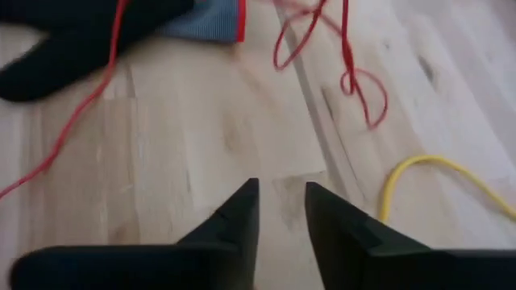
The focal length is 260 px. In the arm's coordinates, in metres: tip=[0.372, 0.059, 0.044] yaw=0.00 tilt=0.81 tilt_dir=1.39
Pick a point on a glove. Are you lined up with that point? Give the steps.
Glove: pixel (68, 55)
Going straight down, the gripper lands at: (261, 213)
Offset right in the picture ≈ -0.120 m
Offset up in the picture ≈ 0.083 m
Picture right, in the arm's axes = (cos(yaw), sin(yaw)) = (cos(0.00), sin(0.00)) = (1.000, 0.000)
Picture up, in the arm's axes = (-sin(yaw), cos(yaw)) = (0.000, 1.000)
Move = offset right × picture right + offset up × picture up = -0.120 × (1.000, 0.000) + 0.083 × (0.000, 1.000) = (-0.120, 0.083) m
New position = tip + move = (0.372, 0.059) + (-0.120, 0.083) = (0.252, 0.142) m
Length of the move = √((-0.120)² + 0.083²) = 0.146 m
Lined up (within 0.02 m)? 0.146 ≥ 0.02, so no
